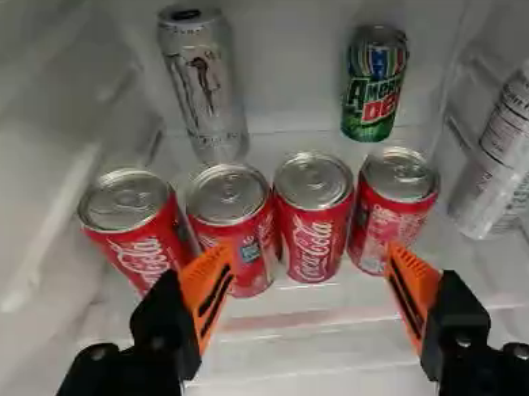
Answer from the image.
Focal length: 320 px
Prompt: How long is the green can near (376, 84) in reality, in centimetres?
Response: I make the green can near (376, 84) about 12.7 cm.

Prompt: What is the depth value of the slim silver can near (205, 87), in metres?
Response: The depth is 0.299 m.

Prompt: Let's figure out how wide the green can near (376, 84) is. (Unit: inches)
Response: 2.4 in, roughly.

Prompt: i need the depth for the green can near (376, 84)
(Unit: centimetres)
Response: Estimated at 34.3 cm.

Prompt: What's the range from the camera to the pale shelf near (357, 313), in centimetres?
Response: Roughly 26.6 cm.

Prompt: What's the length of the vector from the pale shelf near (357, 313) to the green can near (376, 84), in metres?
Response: Straight line: 0.230 m.

